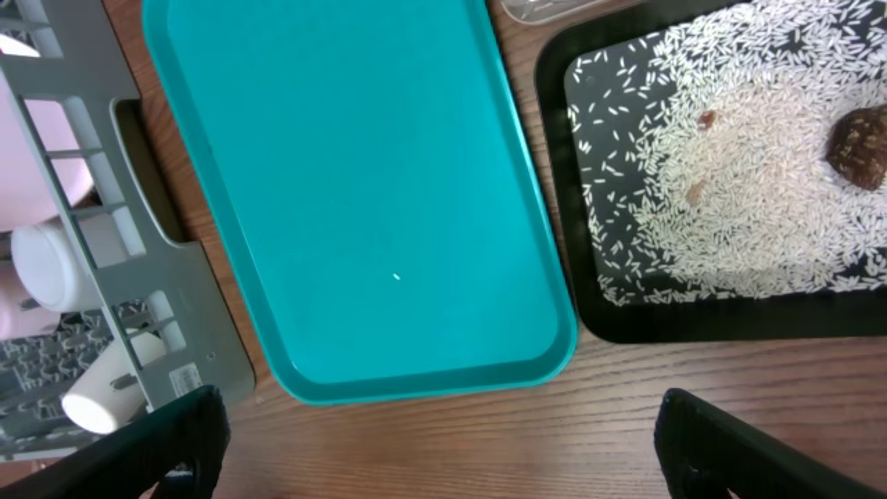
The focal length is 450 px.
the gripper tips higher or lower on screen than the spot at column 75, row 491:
higher
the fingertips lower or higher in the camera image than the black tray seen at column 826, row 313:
lower
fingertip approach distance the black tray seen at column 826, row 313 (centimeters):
14.5
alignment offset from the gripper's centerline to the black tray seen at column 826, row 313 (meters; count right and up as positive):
[0.219, -0.068]
